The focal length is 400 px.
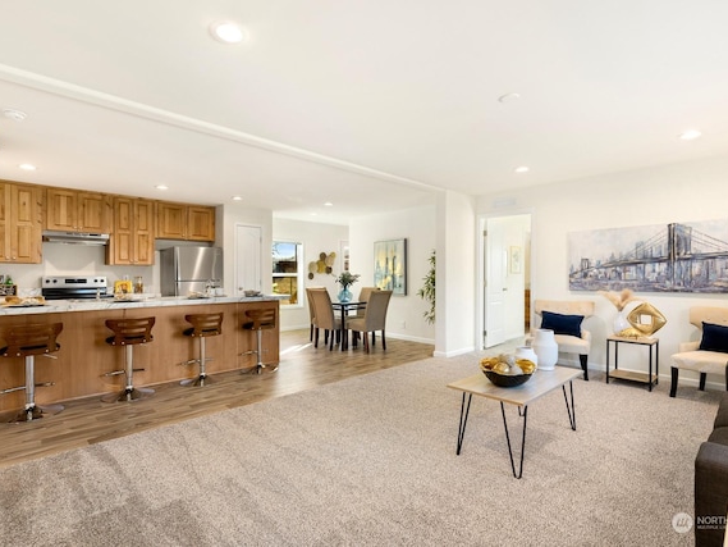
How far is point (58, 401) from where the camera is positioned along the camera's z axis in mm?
3752

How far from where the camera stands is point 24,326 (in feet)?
11.4

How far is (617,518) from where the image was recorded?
1942 millimetres

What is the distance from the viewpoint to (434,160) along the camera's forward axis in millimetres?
4255

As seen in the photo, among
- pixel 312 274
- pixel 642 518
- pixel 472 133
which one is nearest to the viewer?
pixel 642 518

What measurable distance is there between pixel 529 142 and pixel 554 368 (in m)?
2.00

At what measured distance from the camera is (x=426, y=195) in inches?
234

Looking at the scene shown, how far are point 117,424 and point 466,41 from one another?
368 centimetres

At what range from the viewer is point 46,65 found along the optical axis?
230 cm

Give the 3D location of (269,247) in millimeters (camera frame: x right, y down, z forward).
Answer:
(-1732, -468, 7293)

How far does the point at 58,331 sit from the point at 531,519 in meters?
3.87

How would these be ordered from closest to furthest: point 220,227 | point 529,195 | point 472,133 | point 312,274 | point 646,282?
point 472,133 < point 646,282 < point 529,195 < point 220,227 < point 312,274

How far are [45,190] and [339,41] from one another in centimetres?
515

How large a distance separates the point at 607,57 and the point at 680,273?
3.22 metres

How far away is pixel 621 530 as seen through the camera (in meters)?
1.85

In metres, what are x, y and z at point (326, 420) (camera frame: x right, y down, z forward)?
(-0.30, 1.20, 3.27)

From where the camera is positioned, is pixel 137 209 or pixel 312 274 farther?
pixel 312 274

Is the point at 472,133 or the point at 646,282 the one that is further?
the point at 646,282

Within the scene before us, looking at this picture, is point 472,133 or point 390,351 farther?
point 390,351

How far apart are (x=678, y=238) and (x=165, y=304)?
5598 millimetres

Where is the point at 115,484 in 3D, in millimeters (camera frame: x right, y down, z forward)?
(-1416, 1203, 2277)

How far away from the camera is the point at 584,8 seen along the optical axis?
183cm

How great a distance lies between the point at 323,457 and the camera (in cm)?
260
